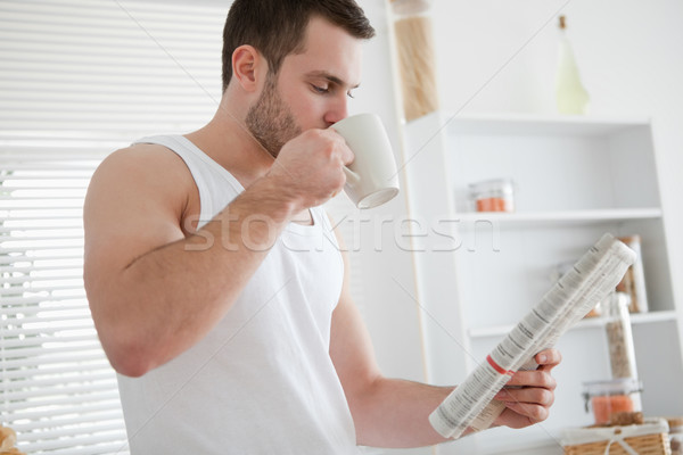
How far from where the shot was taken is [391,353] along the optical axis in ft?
6.84

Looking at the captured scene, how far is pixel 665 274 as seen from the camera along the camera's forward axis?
227cm

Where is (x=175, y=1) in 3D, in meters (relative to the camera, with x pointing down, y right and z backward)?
(-0.70, -0.51, -2.04)

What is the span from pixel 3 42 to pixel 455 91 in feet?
4.66

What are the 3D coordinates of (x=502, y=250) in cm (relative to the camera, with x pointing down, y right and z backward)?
(8, 55, -226)

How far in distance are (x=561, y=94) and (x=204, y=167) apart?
178 centimetres

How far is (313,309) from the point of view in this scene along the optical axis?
3.10ft

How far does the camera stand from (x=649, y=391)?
92.0 inches

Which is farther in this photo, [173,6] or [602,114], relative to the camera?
[602,114]

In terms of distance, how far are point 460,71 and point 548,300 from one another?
1.78 m

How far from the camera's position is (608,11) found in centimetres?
264

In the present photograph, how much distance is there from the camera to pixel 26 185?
182 centimetres

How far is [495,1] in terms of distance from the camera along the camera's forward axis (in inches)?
95.2

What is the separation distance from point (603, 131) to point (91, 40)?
5.89 feet

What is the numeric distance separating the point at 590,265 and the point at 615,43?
2305 mm

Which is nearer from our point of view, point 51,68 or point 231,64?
point 231,64

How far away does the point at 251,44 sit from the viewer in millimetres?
1045

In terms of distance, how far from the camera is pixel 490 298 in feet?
7.30

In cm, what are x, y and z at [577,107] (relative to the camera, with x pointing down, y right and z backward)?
(-42, 83, -230)

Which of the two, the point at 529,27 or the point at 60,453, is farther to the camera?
the point at 529,27

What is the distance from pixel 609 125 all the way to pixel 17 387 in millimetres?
2071

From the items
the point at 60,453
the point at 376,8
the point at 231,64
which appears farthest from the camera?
the point at 376,8

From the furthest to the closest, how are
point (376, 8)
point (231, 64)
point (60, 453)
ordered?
point (376, 8) → point (60, 453) → point (231, 64)
